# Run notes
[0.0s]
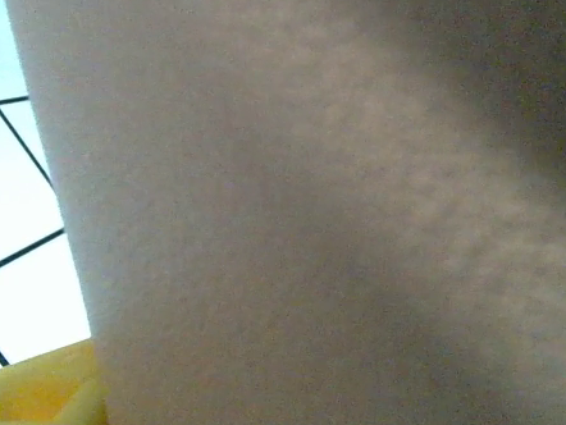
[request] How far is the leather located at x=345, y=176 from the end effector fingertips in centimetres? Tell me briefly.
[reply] Close to 6 centimetres.
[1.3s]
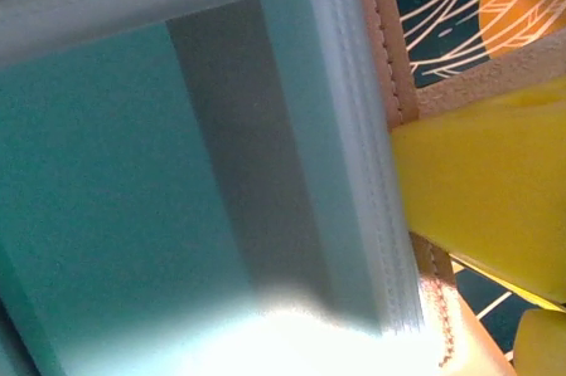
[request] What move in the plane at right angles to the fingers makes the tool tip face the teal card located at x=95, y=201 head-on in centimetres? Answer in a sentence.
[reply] Shift 3 centimetres to the left and 3 centimetres up.
